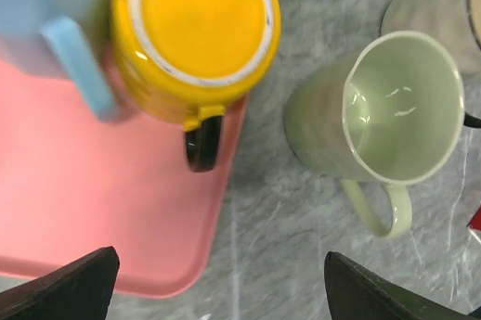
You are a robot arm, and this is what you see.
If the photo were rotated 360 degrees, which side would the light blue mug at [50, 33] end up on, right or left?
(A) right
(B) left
B
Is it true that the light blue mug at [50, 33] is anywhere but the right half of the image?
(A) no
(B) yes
B
